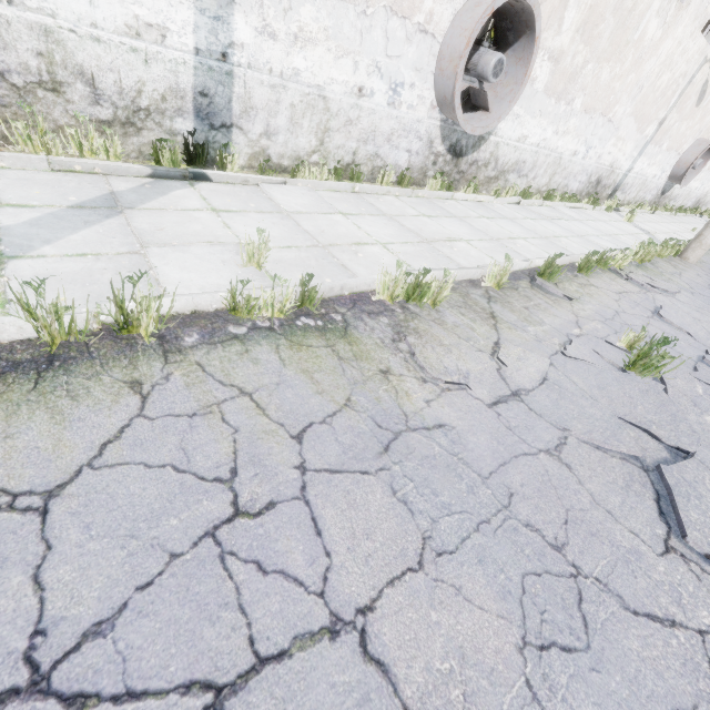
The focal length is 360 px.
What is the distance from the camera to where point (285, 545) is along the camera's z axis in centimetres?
174

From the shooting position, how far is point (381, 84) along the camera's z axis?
6.42 metres

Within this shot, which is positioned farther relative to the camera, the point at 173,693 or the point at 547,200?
the point at 547,200

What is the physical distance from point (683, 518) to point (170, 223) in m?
5.15

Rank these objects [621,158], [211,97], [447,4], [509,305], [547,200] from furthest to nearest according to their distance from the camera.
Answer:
[621,158]
[547,200]
[447,4]
[211,97]
[509,305]

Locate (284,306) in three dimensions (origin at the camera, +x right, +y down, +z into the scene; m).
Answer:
(-0.65, -0.45, 3.28)

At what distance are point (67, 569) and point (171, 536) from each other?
1.25ft

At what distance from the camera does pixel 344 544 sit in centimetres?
182

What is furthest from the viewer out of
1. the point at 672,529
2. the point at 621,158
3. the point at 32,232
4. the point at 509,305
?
the point at 621,158

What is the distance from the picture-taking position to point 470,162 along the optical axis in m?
9.05

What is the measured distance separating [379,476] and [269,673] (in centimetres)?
106

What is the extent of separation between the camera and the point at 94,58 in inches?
166

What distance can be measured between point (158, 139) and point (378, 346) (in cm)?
448

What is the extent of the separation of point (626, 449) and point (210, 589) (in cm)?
314

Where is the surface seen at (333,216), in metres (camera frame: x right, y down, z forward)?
(-0.33, -2.11, 5.43)

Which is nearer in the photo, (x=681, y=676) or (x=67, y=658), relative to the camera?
(x=67, y=658)

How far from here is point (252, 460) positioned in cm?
203

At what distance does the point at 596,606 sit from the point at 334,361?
2193mm

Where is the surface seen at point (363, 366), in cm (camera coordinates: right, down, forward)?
(7, 10, 293)

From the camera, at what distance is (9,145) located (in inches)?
166

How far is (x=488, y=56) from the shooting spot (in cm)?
672

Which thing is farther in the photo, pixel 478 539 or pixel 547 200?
pixel 547 200

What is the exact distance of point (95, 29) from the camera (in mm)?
4082
